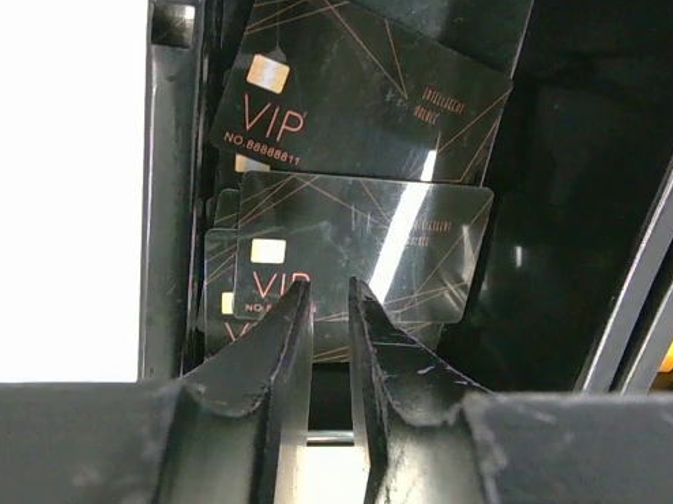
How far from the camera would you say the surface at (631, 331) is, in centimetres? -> approx. 13.4 centimetres
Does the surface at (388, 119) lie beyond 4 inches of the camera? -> yes
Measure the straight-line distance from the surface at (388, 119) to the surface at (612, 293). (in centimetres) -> approx. 8.2 centimetres
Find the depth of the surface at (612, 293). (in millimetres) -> approx. 131 millimetres
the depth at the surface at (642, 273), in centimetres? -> approx. 12.7 centimetres
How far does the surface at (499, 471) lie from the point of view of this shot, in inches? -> approx. 1.2 inches
